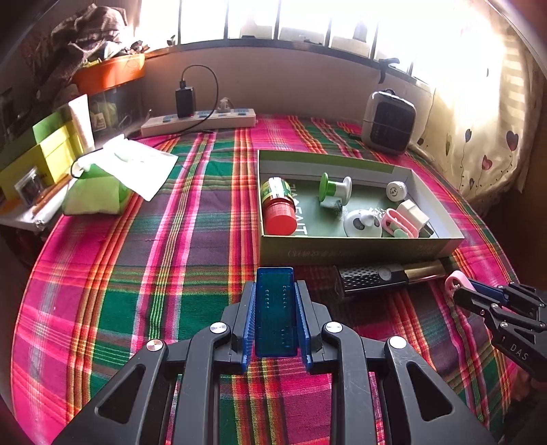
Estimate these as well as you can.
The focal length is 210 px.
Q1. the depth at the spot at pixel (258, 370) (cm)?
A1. Looks like 11.6 cm.

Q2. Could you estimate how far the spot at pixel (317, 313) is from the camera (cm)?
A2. Somewhere near 8.9 cm.

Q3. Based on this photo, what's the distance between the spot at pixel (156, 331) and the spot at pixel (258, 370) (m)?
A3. Roughly 0.077 m.

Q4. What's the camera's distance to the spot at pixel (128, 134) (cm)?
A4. The spot at pixel (128, 134) sits about 38.3 cm away.

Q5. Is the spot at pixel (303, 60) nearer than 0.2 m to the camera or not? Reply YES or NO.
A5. NO.

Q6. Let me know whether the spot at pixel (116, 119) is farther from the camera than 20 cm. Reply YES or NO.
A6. YES.

